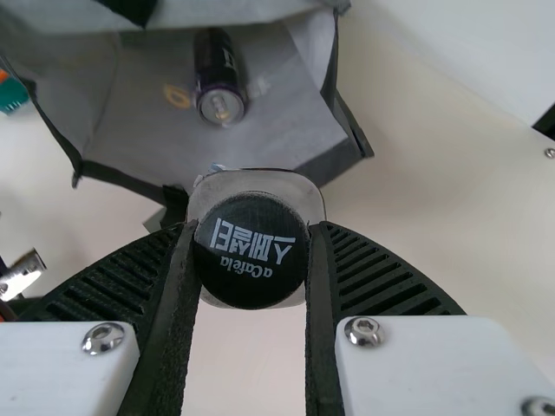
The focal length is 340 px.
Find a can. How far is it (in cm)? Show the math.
Location: (220, 101)
Opposite edges: (196, 81), (238, 72)
Size in pixels = √((238 − 196)² + (81 − 72)²) = 43 px
Physical size ≈ 4.8 cm
Depth = focal length × physical size / size in pixels = 340 × 4.8 / 43 = 38.0 cm
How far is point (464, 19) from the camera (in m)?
0.396
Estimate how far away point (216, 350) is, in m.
0.363
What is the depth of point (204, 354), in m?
0.363
